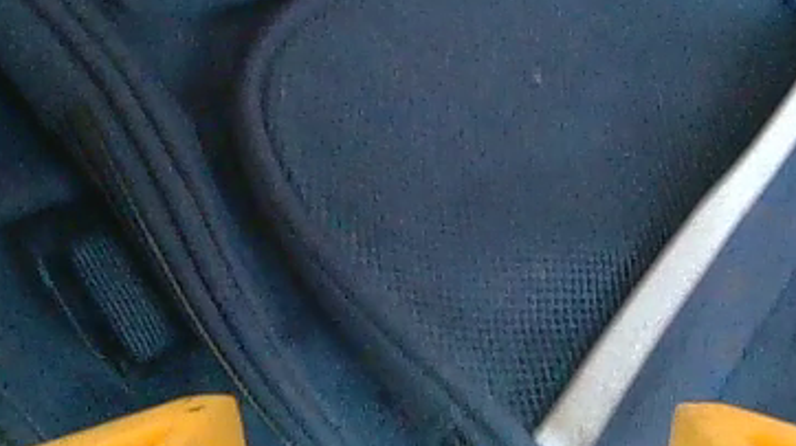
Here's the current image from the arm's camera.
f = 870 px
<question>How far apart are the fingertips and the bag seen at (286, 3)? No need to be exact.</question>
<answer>Close to 118 millimeters.</answer>
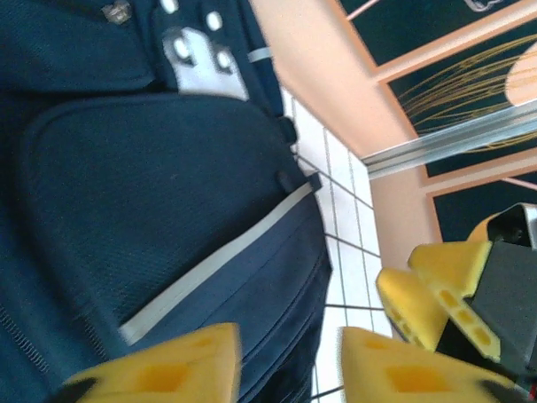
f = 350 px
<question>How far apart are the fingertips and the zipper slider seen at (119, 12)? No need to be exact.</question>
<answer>Close to 220 millimeters.</answer>
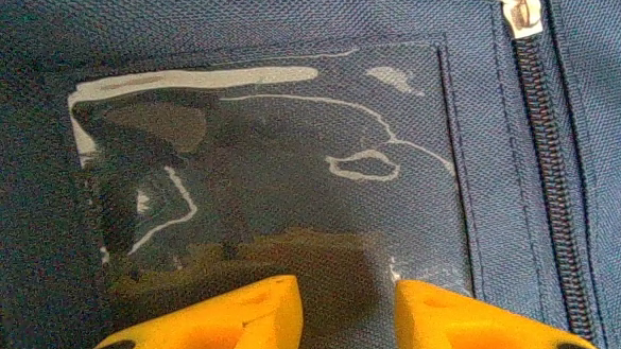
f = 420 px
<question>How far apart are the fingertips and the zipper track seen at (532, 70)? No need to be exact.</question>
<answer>Close to 92 millimeters.</answer>
